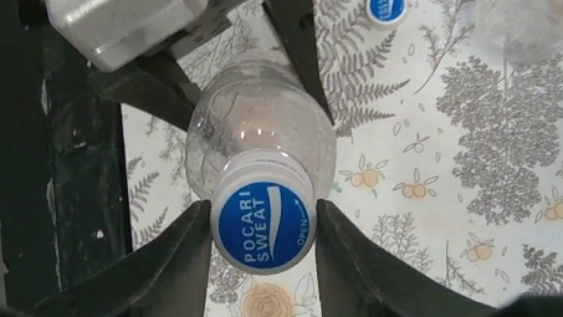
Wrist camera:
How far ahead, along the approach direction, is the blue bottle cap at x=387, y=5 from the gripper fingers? Around 0.224 meters
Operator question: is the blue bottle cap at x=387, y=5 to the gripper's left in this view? Nope
